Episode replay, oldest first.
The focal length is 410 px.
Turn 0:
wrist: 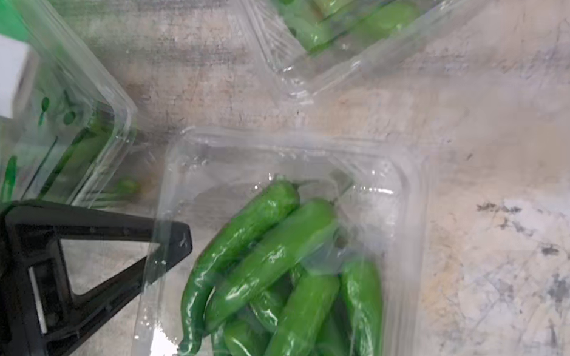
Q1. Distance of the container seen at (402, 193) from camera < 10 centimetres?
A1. no

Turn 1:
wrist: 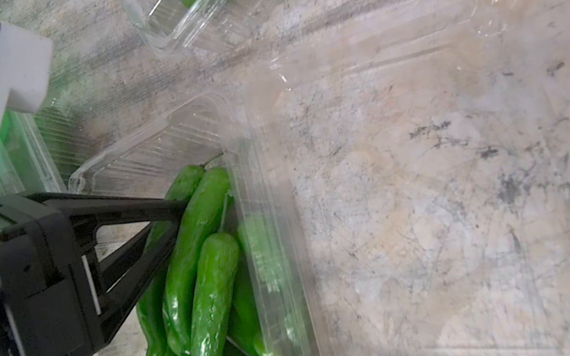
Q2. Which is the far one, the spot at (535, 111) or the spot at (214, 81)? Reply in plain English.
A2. The spot at (214, 81), it's more distant.

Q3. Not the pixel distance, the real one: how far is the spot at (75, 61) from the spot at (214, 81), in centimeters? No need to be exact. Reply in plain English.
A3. Best guess: 17 centimetres.

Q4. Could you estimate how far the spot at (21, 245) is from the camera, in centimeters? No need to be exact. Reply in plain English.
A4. Looks like 15 centimetres.

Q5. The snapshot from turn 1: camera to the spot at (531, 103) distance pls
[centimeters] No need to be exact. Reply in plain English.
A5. Close to 17 centimetres.

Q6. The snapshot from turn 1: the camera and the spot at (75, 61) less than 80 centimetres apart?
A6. yes

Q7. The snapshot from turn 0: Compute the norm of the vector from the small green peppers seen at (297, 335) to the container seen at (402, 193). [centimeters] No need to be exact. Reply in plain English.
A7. About 9 centimetres.

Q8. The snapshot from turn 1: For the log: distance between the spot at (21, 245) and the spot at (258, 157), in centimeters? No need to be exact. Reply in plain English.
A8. About 13 centimetres.

